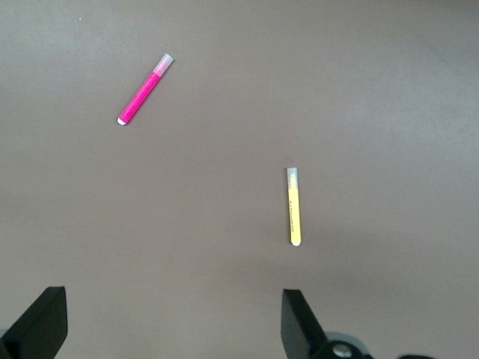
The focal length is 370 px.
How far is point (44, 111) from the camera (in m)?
0.59
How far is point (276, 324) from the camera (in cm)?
64.4
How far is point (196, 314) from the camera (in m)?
0.64
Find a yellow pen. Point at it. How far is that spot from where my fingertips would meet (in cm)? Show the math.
Where the fingertips would meet: pixel (178, 298), depth: about 16.4 cm
Yellow pen: pixel (291, 172), depth: about 60.5 cm
Ahead = object depth - fingertip depth = 60.5 - 16.4 = 44.1 cm
Right of the fingertips: about 15.7 cm
Down from the fingertips: about -4.7 cm
Total distance = sqrt(ahead^2 + right^2 + down^2) = sqrt(44.1^2 + 15.7^2 + (-4.7)^2) = 47.0 cm
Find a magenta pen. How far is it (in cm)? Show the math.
Pixel: (165, 61)
Opposite edges: (119, 124), (170, 56)
Size in the image = sqrt((170 - 119)^2 + (124 - 56)^2) = 85 px
Real size: about 13.5 cm
Distance from the camera = focal length * real size / size in the image = 370 * 13.5 / 85 = 58.8 cm
